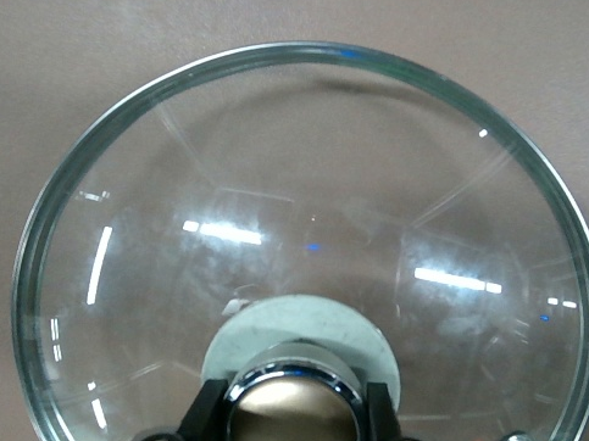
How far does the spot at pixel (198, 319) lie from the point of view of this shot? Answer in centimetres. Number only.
23.0
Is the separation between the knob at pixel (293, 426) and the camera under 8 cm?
No.
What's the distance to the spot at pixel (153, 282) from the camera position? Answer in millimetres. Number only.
230
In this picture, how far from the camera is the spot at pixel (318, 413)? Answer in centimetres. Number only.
13.8
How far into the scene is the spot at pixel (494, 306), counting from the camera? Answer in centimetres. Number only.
21.5
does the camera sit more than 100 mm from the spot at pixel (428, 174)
Yes.
